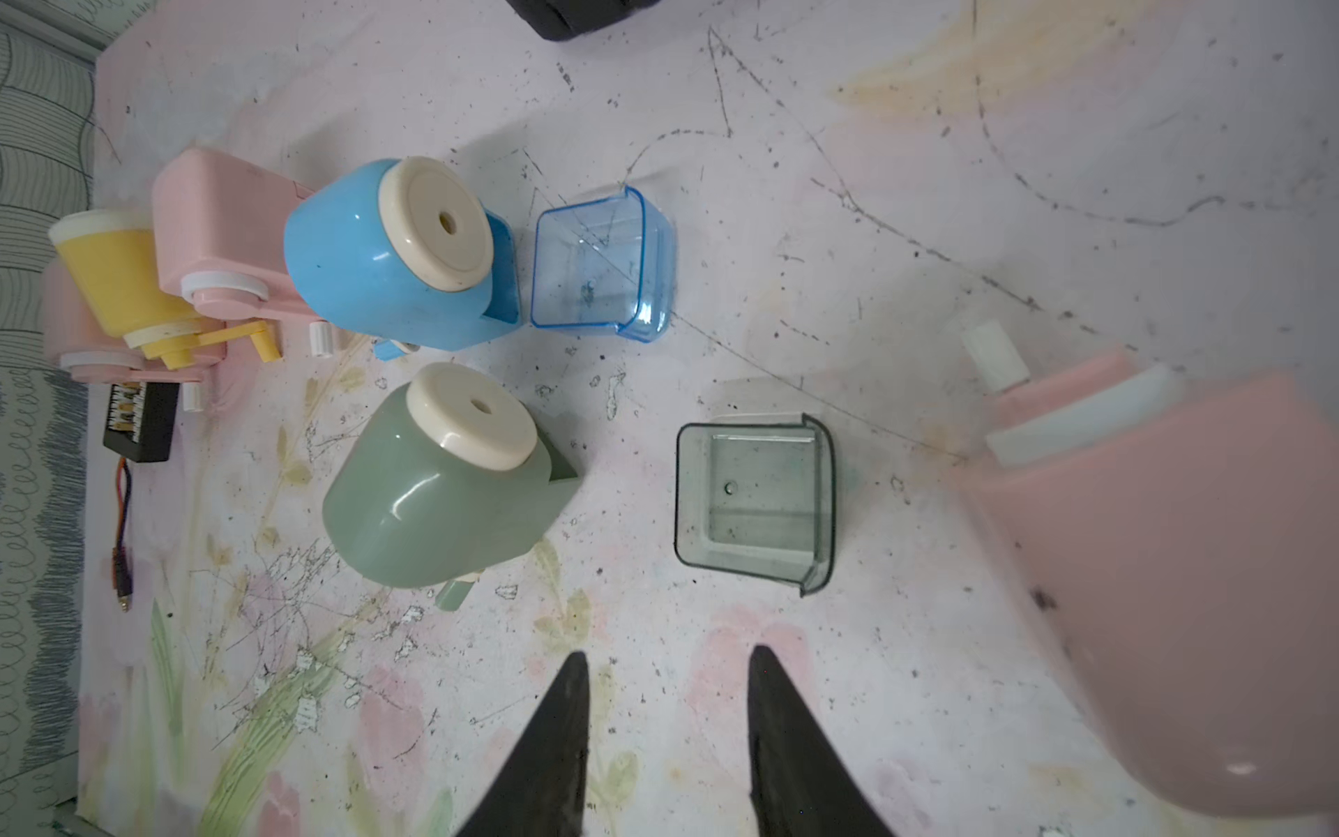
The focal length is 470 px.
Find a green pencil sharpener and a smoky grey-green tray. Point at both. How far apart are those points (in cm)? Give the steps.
Green pencil sharpener: at (436, 485), depth ≈ 15.8 cm
Smoky grey-green tray: at (753, 500), depth ≈ 19.3 cm
Offset in the image plane ≈ 11.4 cm
Depth offset = 19.3 - 15.8 = 3.5 cm
Straight-line distance = √(offset in the image plane² + depth offset²) = √(11.4² + 3.5²) = 11.9 cm
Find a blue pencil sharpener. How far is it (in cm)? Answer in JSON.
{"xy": [392, 262], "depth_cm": 17.7}
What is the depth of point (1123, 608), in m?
0.087
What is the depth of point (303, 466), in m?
0.317
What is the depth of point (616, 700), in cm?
21.3
